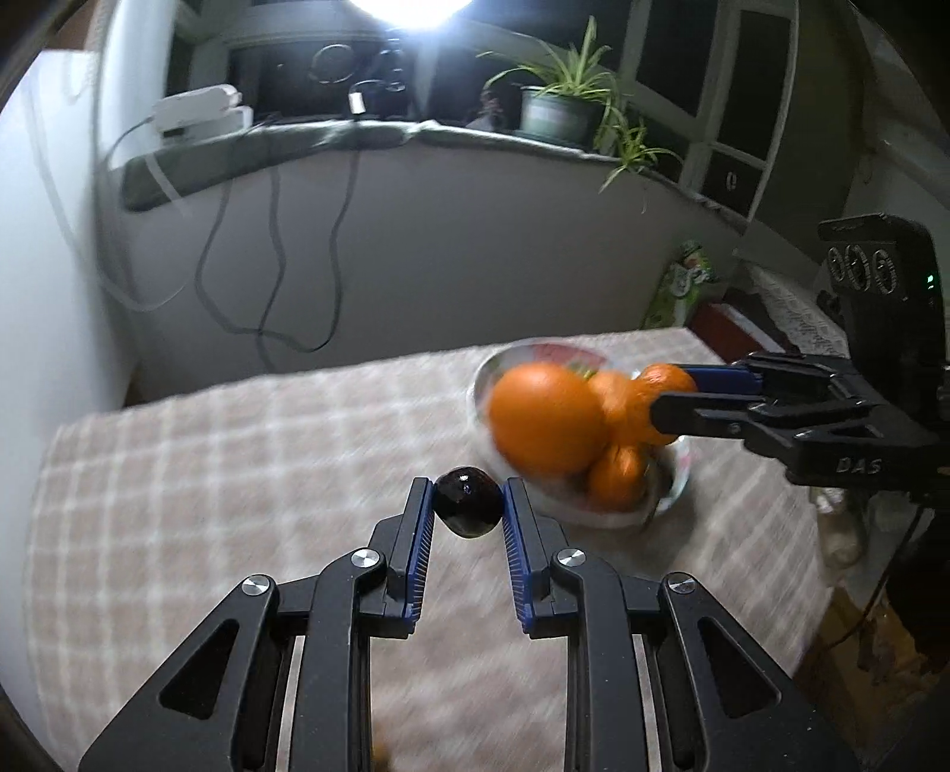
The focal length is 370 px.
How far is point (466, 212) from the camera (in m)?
0.535
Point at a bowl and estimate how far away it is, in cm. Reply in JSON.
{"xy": [562, 499], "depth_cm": 20.7}
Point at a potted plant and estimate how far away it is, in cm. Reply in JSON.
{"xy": [565, 111], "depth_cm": 50.4}
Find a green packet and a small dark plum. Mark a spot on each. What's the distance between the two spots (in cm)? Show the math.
Green packet: pixel (674, 301), depth: about 84.6 cm
Small dark plum: pixel (466, 499), depth: about 11.2 cm
Offset in the image plane: about 62.1 cm
Depth offset = 84.6 - 11.2 = 73.4 cm
Distance = sqrt(offset in the image plane^2 + depth offset^2) = sqrt(62.1^2 + 73.4^2) = 96.1 cm
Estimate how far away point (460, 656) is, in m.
0.155
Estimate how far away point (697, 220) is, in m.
0.754
